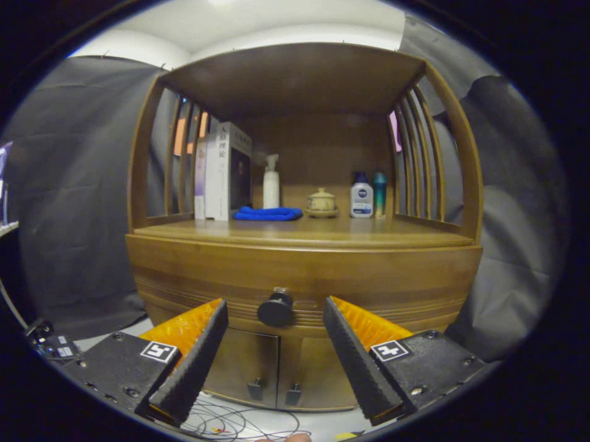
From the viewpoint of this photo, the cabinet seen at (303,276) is 20.8 centimeters away.
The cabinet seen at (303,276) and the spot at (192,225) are 24.5 centimeters apart.
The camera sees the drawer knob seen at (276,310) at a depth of 17.8 centimeters.
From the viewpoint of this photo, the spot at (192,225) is 33.5 centimeters away.
